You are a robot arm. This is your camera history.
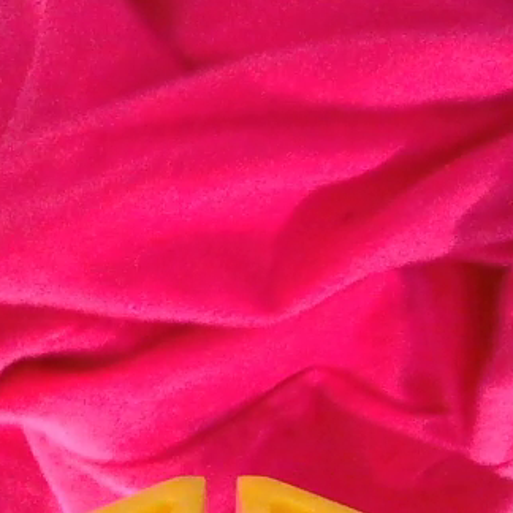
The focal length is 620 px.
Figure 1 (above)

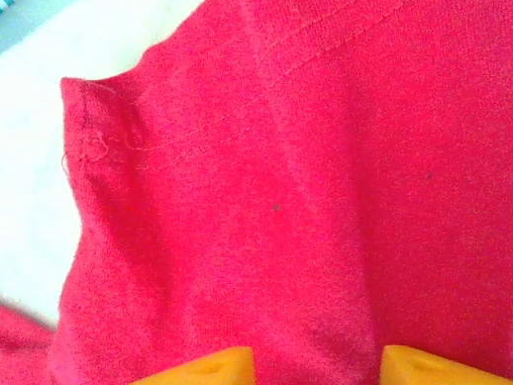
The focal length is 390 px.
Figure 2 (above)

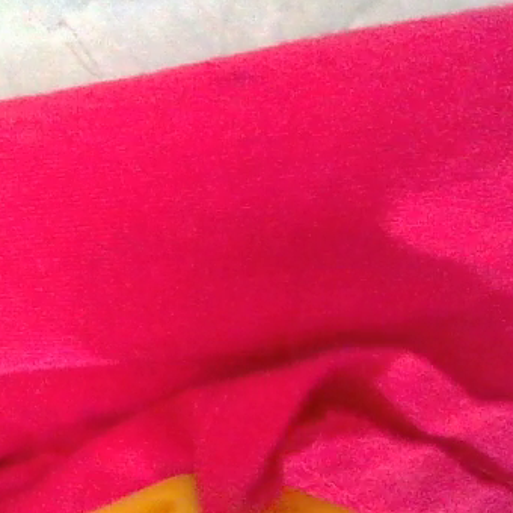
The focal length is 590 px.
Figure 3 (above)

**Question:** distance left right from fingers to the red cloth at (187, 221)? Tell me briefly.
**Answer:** I'd say 5 millimeters to the left.

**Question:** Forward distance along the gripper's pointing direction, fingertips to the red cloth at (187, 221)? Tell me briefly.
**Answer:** Something like 26 millimeters.

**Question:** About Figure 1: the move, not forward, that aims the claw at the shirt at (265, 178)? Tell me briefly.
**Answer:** Translate 10 millimeters to the right and 33 millimeters up.

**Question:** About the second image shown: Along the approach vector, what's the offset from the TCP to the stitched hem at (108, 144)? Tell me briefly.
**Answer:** Something like 49 millimeters.

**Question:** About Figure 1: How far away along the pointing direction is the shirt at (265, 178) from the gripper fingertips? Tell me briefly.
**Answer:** It's 58 millimeters.

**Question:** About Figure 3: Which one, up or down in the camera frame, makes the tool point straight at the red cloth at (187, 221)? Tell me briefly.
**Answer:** The gripper should go up.

